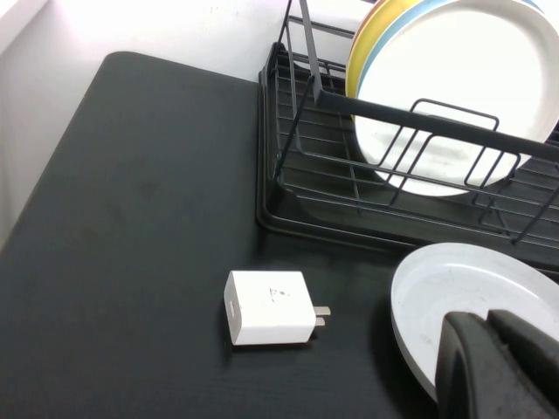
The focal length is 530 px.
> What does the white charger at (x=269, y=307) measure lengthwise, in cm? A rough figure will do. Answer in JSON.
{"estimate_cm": 7}
